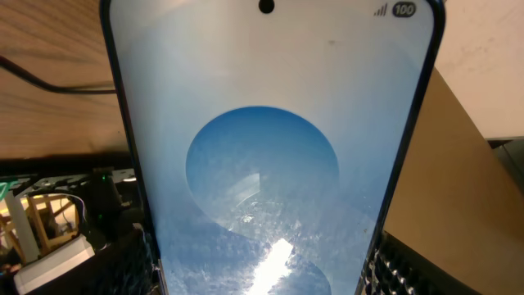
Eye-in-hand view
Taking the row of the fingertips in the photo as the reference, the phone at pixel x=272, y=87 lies above it.
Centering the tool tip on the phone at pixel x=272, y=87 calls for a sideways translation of 0.3 cm to the right.
